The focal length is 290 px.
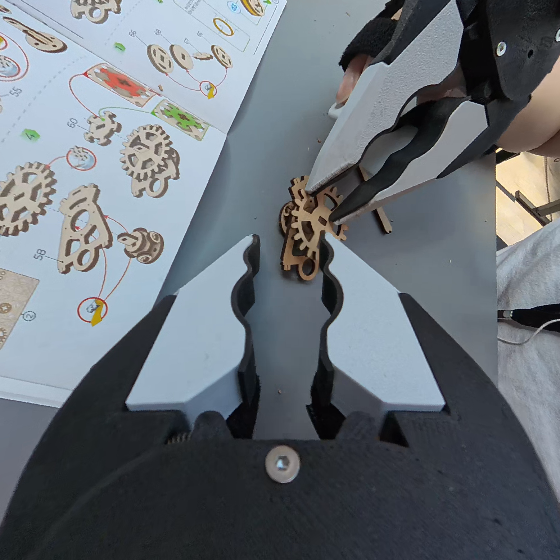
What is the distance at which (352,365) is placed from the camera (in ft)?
0.236

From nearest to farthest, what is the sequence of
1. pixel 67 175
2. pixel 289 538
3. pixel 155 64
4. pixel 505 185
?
pixel 289 538, pixel 67 175, pixel 155 64, pixel 505 185

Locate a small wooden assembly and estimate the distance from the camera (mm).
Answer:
(306, 229), 157 mm

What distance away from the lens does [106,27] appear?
146 millimetres

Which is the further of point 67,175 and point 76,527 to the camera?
point 67,175

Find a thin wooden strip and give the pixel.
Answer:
(379,215)

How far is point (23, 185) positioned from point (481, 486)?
0.528ft

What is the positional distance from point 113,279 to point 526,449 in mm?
137

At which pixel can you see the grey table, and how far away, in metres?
[282,85], 0.202 metres

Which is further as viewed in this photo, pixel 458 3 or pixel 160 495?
pixel 458 3

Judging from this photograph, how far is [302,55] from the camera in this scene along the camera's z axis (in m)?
0.220

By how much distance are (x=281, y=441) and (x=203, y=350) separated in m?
0.032

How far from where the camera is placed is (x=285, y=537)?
0.045 meters

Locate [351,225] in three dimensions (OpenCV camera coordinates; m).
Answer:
(0.053, -0.041, 0.207)

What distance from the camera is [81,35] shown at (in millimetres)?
142

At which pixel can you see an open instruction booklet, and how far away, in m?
(103, 111), 0.126 m

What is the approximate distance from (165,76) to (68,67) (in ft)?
0.157

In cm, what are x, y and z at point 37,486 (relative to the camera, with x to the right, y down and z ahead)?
(-4.2, 3.6, 5.5)

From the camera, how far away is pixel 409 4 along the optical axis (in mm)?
116

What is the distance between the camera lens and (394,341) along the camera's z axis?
0.077m

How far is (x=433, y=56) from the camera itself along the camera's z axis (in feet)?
0.407
